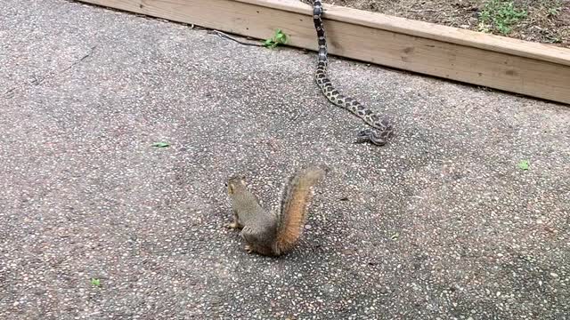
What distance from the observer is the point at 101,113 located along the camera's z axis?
15.3ft

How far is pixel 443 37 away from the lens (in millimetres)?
4965

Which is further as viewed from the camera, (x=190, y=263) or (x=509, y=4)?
(x=509, y=4)

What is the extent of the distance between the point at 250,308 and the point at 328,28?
2938mm

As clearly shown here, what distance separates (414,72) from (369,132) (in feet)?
3.48

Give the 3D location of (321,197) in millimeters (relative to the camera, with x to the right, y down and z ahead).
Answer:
(227, 232, 3902)

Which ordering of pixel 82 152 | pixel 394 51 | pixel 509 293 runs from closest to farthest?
pixel 509 293
pixel 82 152
pixel 394 51

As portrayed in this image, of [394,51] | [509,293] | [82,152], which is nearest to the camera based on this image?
[509,293]

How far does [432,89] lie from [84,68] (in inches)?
112

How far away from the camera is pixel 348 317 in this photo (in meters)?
3.12

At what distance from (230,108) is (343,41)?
4.09 ft

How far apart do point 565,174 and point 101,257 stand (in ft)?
9.74

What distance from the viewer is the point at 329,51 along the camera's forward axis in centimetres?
546

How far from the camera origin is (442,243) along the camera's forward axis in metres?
3.60

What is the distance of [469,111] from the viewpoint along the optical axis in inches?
191

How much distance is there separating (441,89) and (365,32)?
777 millimetres

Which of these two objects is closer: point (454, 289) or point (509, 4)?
point (454, 289)

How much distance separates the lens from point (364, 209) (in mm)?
3832

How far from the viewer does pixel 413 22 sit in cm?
514

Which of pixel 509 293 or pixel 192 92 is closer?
pixel 509 293

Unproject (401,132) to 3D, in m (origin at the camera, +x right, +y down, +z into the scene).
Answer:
(0.83, -0.19, 4.56)

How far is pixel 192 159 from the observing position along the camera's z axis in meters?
4.21

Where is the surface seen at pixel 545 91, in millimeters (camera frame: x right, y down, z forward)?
(2009, -532, 4902)
